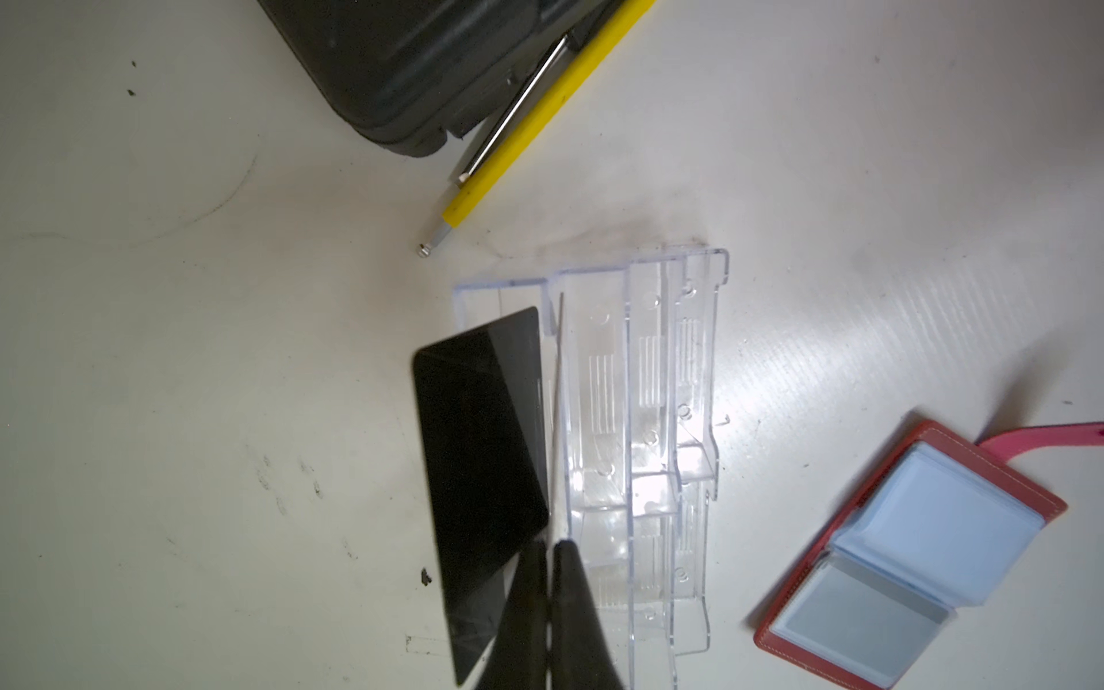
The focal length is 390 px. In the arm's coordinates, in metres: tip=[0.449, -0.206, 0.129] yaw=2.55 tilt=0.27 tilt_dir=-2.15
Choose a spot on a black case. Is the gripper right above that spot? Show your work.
Black case: at (416, 68)
Spot straight below the gripper: (551, 401)
Error right in the picture ≈ -0.040 m
Error up in the picture ≈ 0.121 m
Picture right, in the arm's axes = (cos(yaw), sin(yaw)) = (cos(2.55), sin(2.55)) = (-0.830, 0.558)
Picture up, in the arm's axes = (-sin(yaw), cos(yaw)) = (-0.558, -0.830)
Move = error right × picture right + error up × picture up = -0.040 × (-0.830, 0.558) + 0.121 × (-0.558, -0.830) = (-0.034, -0.123) m
New position = tip + move = (0.449, -0.206) + (-0.034, -0.123) = (0.415, -0.329) m
Length of the move = √((-0.034)² + (-0.123)²) = 0.128 m
Lined up (within 0.02 m)? 0.128 ≥ 0.02, so no
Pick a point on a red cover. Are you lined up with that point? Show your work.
Red cover: at (975, 458)
Spot straight below the gripper: (551, 401)
Error right in the picture ≈ 0.229 m
Error up in the picture ≈ -0.031 m
Picture right, in the arm's axes = (cos(yaw), sin(yaw)) = (cos(2.55), sin(2.55)) = (-0.830, 0.558)
Picture up, in the arm's axes = (-sin(yaw), cos(yaw)) = (-0.558, -0.830)
Move = error right × picture right + error up × picture up = 0.229 × (-0.830, 0.558) + (-0.031) × (-0.558, -0.830) = (-0.173, 0.154) m
New position = tip + move = (0.449, -0.206) + (-0.173, 0.154) = (0.276, -0.052) m
Length of the move = √((-0.173)² + 0.154²) = 0.232 m
Lined up (within 0.02 m)? 0.232 ≥ 0.02, so no
